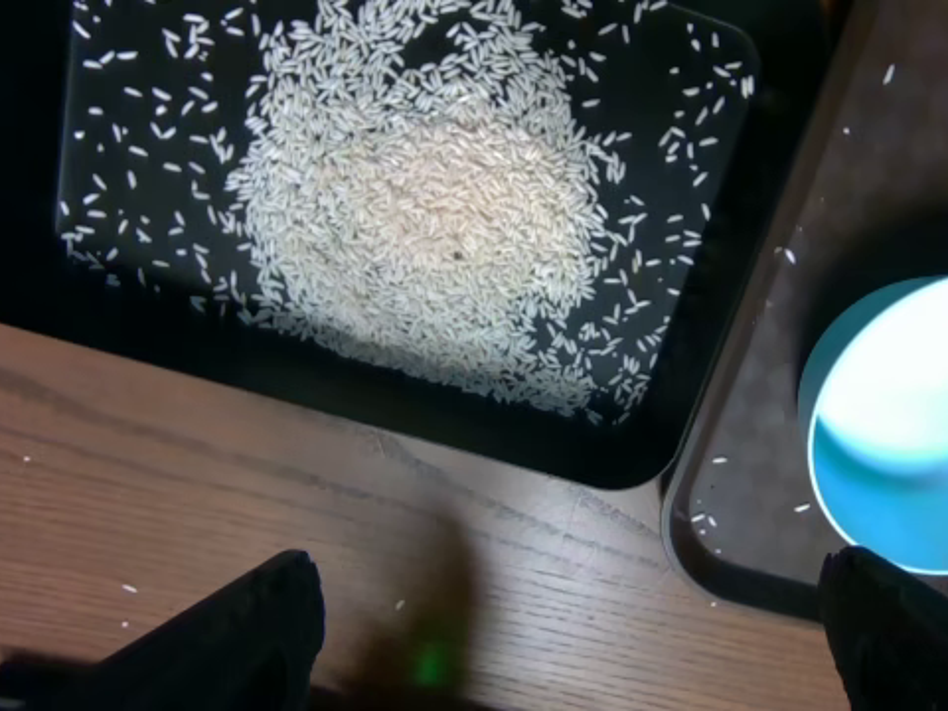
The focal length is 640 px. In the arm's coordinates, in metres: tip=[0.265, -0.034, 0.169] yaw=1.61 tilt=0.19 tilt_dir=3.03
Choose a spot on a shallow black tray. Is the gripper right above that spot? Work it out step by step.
Shallow black tray: pixel (2, 97)
Going straight down, the gripper lands at: (553, 323)
Offset right in the image: about -0.194 m
Offset up in the image: about 0.084 m
Image right, in the arm's axes = (cos(yaw), sin(yaw)) = (cos(1.61), sin(1.61)) = (-0.039, 0.999)
Image up, in the arm's axes = (-sin(yaw), cos(yaw)) = (-0.999, -0.039)
Move = offset right * image right + offset up * image up = -0.194 * (-0.039, 0.999) + 0.084 * (-0.999, -0.039) = (-0.076, -0.197) m
Goal = tip + move = (0.265, -0.034) + (-0.076, -0.197) = (0.189, -0.231) m
Length of the move = sqrt((-0.076)^2 + (-0.197)^2) = 0.211 m
Lined up (within 0.02 m)? 0.211 >= 0.02, so no
